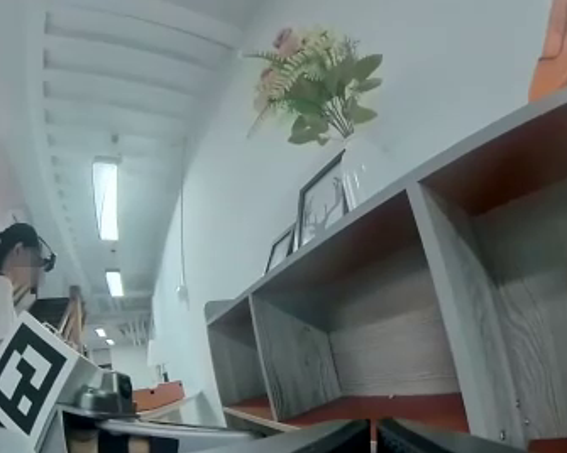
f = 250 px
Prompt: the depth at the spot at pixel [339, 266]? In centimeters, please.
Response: Roughly 34.8 centimeters

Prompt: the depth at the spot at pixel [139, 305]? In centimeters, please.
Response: Roughly 280.9 centimeters

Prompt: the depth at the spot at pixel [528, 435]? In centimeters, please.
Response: Roughly 12.1 centimeters

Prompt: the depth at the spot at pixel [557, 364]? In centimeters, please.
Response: Roughly 12.4 centimeters

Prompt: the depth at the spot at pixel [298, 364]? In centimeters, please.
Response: Roughly 38.4 centimeters

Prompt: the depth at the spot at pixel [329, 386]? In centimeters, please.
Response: Roughly 38.2 centimeters

